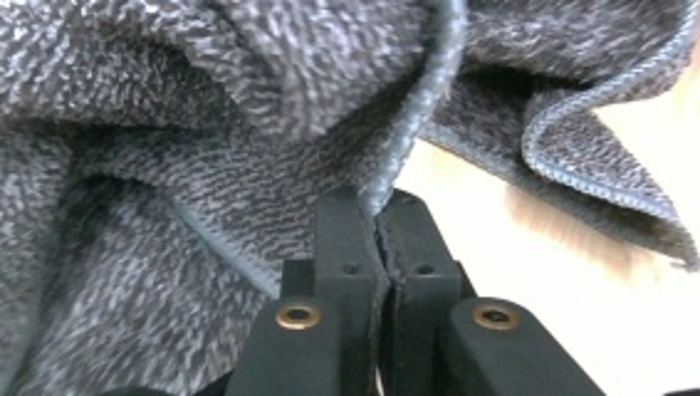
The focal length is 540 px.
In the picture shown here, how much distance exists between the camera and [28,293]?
83 millimetres

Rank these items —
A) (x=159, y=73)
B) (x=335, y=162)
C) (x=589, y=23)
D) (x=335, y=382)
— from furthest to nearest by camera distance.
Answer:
(x=589, y=23)
(x=335, y=162)
(x=159, y=73)
(x=335, y=382)

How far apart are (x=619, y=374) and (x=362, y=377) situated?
9.5 cm

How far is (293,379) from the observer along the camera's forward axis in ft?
0.201

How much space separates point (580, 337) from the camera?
147 millimetres

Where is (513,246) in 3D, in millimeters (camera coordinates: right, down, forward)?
(46, 14, 156)

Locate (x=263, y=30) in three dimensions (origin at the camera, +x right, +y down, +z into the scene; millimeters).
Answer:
(-13, -24, 76)

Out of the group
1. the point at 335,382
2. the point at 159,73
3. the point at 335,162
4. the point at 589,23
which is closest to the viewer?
the point at 335,382

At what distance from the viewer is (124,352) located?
0.308 ft

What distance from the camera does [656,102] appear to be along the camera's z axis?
202 millimetres

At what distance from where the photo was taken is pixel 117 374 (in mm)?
92

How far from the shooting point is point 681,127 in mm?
198

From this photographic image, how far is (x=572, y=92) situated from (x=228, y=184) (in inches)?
3.78

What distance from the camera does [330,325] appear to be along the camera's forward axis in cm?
7.1

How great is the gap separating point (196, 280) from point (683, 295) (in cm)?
13.9

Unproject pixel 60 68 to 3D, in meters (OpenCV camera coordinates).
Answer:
(-0.040, -0.018, 0.071)

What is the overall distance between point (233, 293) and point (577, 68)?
105 mm

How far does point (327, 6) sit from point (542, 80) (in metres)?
0.097

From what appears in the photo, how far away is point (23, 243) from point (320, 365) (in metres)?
0.064

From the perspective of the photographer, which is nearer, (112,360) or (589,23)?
(112,360)

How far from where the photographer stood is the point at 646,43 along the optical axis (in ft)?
0.445

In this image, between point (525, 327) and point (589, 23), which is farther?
point (589, 23)

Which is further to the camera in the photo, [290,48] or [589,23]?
[589,23]
